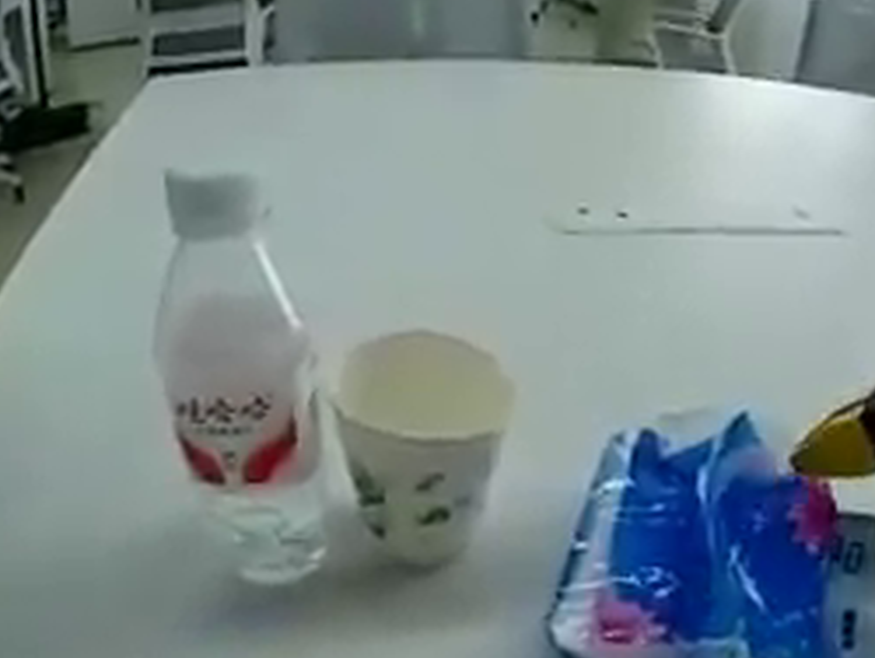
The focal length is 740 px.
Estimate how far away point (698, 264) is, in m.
0.57
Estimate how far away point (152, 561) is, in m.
0.29
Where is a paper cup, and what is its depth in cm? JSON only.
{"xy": [418, 400], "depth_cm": 31.1}
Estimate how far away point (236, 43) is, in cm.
233.7
